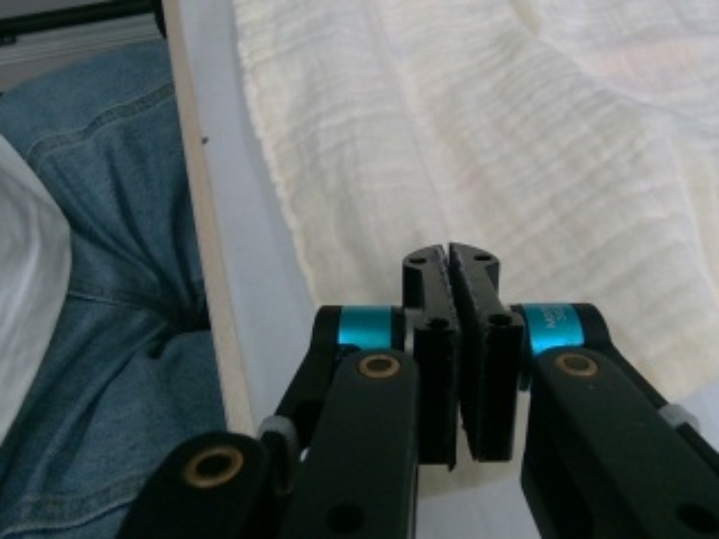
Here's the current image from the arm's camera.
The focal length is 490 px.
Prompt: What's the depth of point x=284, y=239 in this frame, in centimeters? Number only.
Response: 17.1

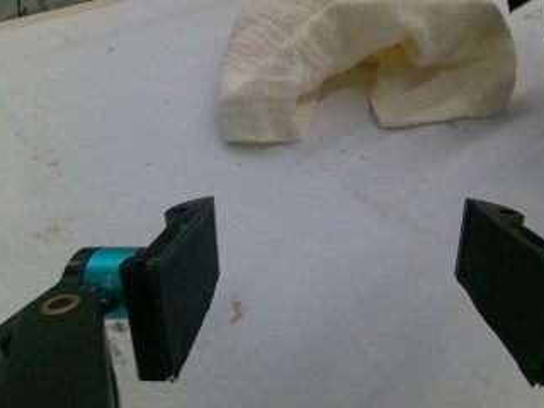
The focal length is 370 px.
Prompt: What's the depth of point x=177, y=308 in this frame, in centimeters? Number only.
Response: 7.7

